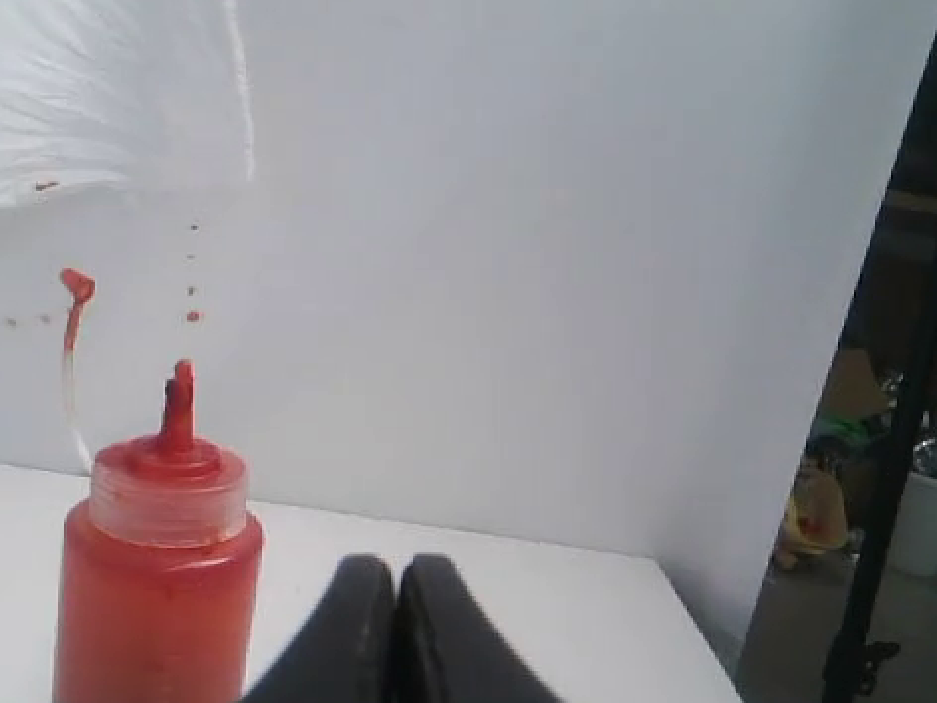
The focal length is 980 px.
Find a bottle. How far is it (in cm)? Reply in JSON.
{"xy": [149, 612], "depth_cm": 32.7}
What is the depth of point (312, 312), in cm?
70.1
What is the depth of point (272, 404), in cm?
72.8
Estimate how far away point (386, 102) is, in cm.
64.6
